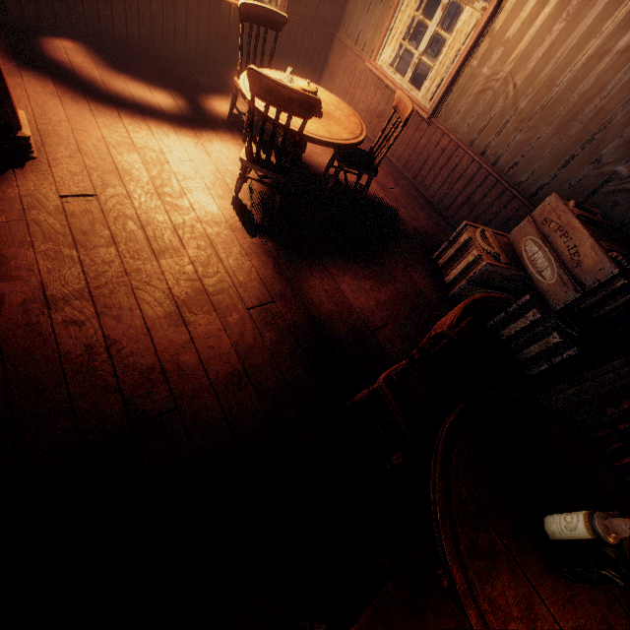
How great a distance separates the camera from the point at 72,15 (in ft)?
12.6

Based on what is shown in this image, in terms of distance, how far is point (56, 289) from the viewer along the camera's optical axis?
211cm

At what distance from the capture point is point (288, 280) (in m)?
2.92

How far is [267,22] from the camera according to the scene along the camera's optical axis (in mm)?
3531

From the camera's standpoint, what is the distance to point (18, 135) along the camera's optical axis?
2504 mm

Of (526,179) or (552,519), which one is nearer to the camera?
(552,519)

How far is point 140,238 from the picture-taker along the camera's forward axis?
2594 mm

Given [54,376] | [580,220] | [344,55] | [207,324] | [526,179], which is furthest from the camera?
[344,55]

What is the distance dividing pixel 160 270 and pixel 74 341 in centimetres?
79

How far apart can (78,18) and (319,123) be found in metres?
3.53

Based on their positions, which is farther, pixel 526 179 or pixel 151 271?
pixel 526 179

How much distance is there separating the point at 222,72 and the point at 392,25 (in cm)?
268

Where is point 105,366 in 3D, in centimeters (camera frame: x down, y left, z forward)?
(32, 130, 195)

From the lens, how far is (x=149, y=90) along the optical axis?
12.9ft

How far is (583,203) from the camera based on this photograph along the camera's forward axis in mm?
3547

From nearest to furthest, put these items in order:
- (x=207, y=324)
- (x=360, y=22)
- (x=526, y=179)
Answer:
(x=207, y=324), (x=526, y=179), (x=360, y=22)

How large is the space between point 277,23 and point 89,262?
3.40m

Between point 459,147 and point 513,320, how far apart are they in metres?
2.66

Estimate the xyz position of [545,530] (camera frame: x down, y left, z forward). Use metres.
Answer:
(0.97, -1.04, 1.43)

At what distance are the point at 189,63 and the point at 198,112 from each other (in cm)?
146

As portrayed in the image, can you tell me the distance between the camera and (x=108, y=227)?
8.35 feet

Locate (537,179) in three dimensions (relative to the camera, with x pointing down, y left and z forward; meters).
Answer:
(-1.64, -2.71, 3.82)

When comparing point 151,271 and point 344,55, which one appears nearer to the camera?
point 151,271
